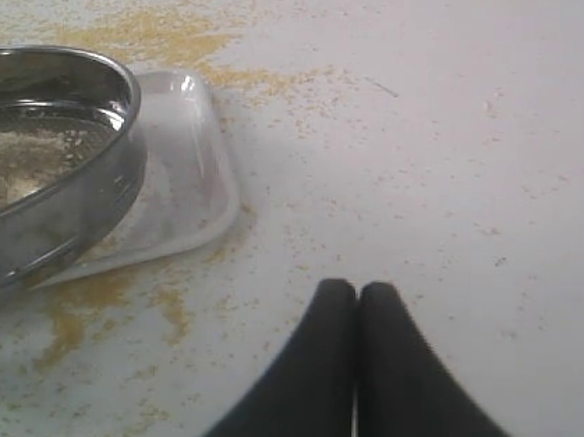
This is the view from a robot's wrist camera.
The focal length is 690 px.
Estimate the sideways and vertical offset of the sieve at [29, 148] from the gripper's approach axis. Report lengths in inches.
8.0 in to the left; 3.2 in down
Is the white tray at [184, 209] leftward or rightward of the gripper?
Left
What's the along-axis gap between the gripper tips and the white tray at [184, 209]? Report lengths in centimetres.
25.3 cm
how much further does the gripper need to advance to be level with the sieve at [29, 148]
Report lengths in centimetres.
30.9 cm
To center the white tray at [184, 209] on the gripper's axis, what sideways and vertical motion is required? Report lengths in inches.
3.7 in to the left; 3.8 in down
